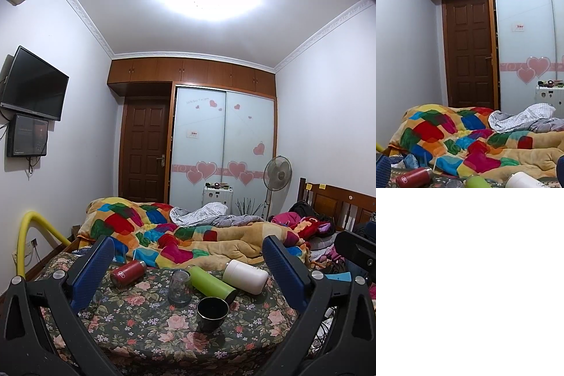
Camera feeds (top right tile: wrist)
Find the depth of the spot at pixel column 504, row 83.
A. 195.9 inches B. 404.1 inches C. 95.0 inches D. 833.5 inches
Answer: C
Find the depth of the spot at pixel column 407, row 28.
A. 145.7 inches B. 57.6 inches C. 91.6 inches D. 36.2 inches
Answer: C
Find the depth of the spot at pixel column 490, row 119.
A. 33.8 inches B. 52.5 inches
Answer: B
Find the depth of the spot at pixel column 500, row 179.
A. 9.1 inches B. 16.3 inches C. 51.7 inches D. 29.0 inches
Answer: D
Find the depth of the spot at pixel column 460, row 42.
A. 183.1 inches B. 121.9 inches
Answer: B
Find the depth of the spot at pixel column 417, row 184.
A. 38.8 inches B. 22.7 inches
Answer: B
